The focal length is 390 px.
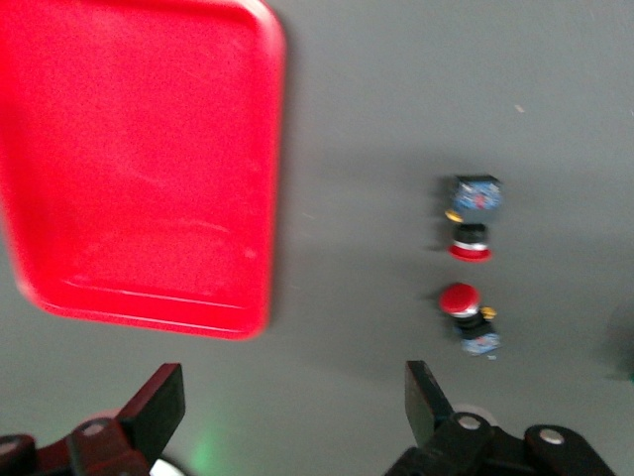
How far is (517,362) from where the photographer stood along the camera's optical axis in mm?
449

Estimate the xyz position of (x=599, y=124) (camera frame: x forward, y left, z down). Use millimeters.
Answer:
(332, -244, -103)

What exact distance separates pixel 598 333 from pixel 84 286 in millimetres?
583

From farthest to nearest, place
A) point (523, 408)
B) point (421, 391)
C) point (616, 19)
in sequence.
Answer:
point (523, 408) → point (616, 19) → point (421, 391)

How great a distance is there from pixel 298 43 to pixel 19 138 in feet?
0.906

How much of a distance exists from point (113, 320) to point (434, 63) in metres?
0.416

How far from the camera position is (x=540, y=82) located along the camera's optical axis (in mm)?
321

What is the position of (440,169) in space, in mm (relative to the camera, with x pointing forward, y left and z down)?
(357, -112, -68)

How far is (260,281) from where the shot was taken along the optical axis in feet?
1.306

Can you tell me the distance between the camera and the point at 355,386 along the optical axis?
481 mm

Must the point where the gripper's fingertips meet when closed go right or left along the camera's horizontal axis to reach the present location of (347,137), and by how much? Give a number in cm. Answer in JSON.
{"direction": "right", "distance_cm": 3.5}

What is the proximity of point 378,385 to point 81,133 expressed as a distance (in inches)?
16.80

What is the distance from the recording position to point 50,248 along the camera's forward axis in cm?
41.3

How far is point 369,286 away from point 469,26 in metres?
0.256

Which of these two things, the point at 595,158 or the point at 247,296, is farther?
the point at 247,296

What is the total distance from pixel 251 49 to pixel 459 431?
31.9 centimetres

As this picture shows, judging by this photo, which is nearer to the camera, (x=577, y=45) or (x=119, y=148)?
(x=577, y=45)

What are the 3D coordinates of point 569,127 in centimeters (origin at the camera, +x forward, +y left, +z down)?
(33.4, -21.9, -10.1)

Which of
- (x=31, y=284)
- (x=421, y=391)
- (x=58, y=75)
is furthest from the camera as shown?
(x=31, y=284)

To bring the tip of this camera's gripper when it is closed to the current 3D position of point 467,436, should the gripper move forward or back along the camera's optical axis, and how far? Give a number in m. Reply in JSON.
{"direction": "back", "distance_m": 0.066}

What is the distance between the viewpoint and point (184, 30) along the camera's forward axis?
1.037 ft

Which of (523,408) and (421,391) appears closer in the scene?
(421,391)

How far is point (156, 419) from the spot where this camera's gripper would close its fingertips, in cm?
5.8

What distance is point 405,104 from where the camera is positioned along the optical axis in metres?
0.335

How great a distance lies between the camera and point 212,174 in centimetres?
37.0

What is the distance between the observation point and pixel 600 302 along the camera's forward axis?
0.408 m

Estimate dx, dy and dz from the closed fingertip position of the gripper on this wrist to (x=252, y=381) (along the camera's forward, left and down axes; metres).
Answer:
(0.323, 0.076, 0.114)
